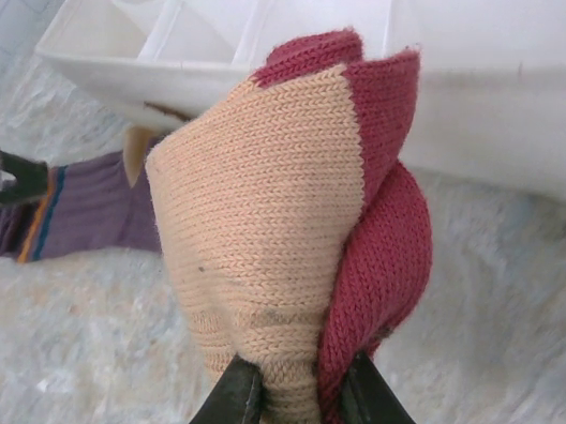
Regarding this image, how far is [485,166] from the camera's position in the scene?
0.632 feet

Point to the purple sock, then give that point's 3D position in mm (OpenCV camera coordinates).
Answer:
(84,214), at (-166, 2, 352)

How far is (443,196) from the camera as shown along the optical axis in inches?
8.72

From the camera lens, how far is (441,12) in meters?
0.161

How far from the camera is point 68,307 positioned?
33.1 centimetres

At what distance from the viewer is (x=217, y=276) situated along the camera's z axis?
8.1cm

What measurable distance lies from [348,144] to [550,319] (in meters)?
0.157

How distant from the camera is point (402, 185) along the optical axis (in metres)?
0.084

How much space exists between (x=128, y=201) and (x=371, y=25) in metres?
0.228

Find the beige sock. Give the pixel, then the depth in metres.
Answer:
[261,225], 0.076 metres

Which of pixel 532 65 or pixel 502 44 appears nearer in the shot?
pixel 532 65

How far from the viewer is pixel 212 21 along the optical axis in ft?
0.884

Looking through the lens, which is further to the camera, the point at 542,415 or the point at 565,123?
the point at 542,415

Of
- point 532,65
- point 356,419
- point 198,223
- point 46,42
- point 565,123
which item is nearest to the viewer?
point 356,419

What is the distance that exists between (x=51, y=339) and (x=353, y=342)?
1.057ft

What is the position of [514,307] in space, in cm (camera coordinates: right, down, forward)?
(10.4, 4.3, 18.6)

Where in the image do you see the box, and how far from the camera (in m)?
(427, 44), 0.167 m

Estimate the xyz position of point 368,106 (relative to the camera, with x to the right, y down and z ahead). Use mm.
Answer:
(15, -19, 75)

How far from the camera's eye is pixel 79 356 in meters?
0.304

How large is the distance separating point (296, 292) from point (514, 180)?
0.163 m
